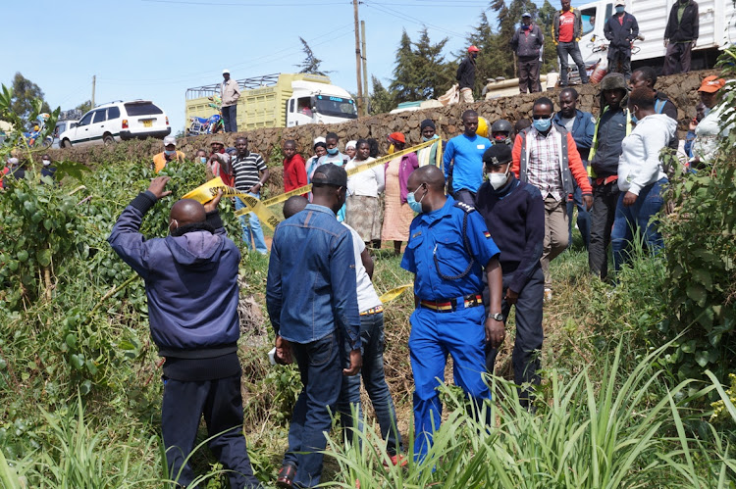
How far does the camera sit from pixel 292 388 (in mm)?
5332

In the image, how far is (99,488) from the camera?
301 centimetres

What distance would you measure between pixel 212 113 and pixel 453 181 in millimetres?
23745

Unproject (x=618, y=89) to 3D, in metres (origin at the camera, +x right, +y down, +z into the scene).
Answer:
(2.32, -1.43, 6.46)

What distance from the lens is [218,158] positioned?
1102cm

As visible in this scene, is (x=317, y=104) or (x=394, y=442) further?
(x=317, y=104)

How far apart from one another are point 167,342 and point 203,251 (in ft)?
1.74

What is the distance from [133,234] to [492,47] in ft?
122

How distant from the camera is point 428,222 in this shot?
14.1ft

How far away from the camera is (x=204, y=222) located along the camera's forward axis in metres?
3.94

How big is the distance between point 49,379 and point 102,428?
0.54m

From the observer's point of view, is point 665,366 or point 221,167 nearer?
point 665,366

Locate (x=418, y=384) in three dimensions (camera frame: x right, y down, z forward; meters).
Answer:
(0.30, 0.83, 4.14)

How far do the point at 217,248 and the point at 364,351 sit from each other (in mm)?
1217

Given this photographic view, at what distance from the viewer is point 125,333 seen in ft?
16.9

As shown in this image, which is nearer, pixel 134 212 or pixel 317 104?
pixel 134 212

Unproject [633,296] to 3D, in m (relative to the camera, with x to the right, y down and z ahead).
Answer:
(1.98, 0.39, 5.21)

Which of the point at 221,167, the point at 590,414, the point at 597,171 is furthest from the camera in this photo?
the point at 221,167

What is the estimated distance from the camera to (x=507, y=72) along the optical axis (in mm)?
37281

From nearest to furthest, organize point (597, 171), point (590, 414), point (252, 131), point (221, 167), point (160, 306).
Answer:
point (590, 414) < point (160, 306) < point (597, 171) < point (221, 167) < point (252, 131)

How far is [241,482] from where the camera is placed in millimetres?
3889

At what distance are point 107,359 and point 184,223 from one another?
1.51m

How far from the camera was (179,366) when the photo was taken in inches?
148
